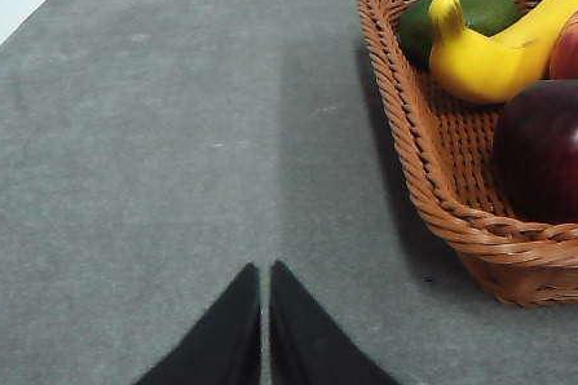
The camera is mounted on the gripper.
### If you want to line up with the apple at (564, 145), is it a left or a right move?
right

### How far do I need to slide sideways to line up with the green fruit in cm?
right 15 cm

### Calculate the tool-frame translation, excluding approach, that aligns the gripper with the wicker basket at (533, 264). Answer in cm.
right 9 cm, down 4 cm

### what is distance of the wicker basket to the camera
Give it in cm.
20 cm

